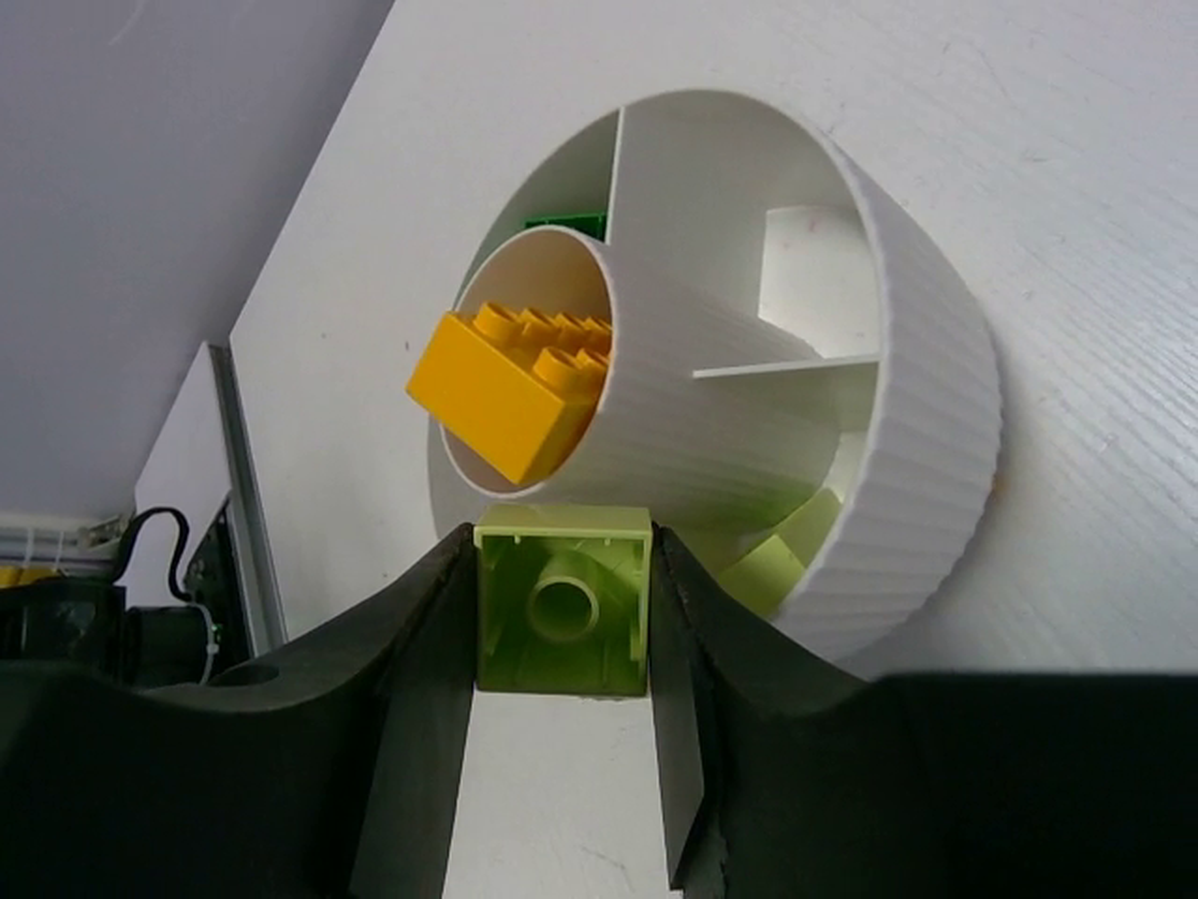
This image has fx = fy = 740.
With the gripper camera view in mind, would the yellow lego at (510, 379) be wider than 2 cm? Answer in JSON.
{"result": true}
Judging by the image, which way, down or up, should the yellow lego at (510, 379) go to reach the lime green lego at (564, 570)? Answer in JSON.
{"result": "down"}
